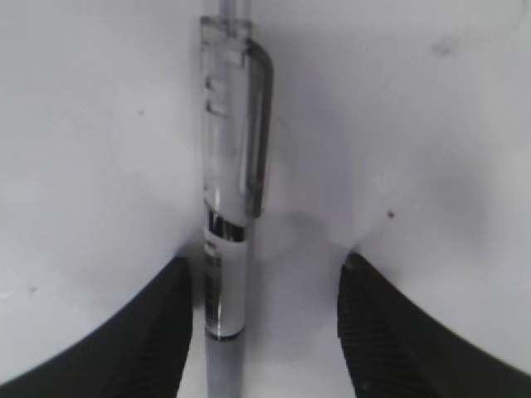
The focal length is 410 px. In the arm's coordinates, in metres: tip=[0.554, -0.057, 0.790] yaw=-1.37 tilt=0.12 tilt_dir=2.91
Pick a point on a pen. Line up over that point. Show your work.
Pen: at (228, 208)
Where the gripper would land: (263, 268)
Offset right in the image ≈ -0.009 m
Offset up in the image ≈ 0.028 m
Image right, in the arm's axes = (cos(yaw), sin(yaw)) = (cos(-1.37), sin(-1.37)) = (0.199, -0.980)
Image up, in the arm's axes = (-sin(yaw), cos(yaw)) = (0.980, 0.199)
Move = offset right · image right + offset up · image up = -0.009 · (0.199, -0.980) + 0.028 · (0.980, 0.199) = (0.026, 0.014) m
Target = tip + move = (0.554, -0.057) + (0.026, 0.014) = (0.580, -0.043) m
Distance to move = √(0.026² + 0.014²) = 0.030 m
Lined up already (within 0.02 m)? 0.030 ≥ 0.02, so no
